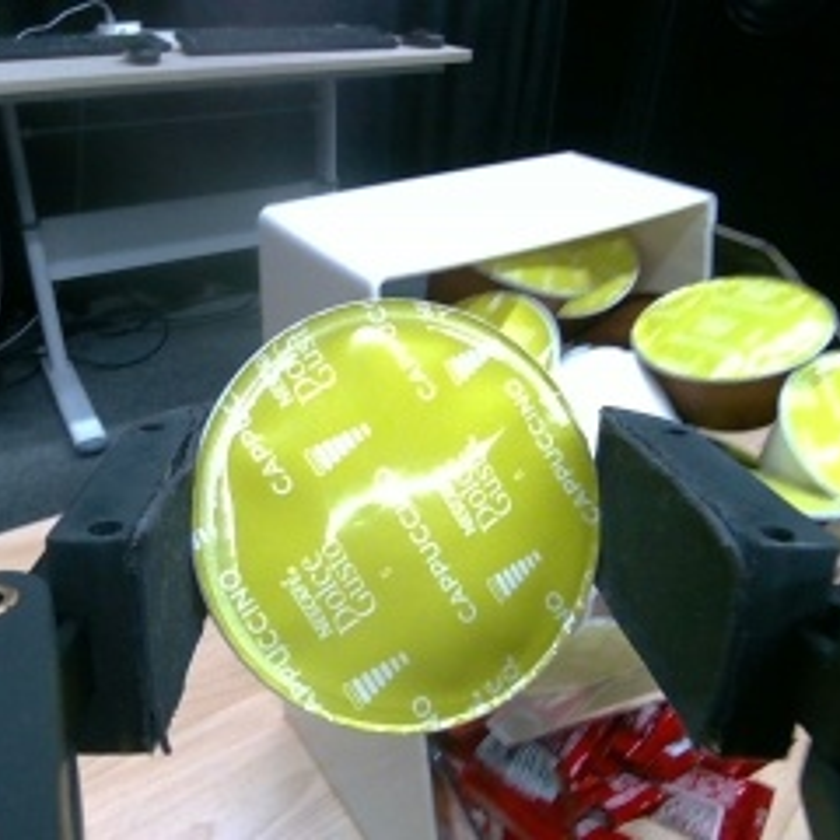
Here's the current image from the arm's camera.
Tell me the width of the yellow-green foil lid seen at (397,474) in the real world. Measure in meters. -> Roughly 0.048 meters.
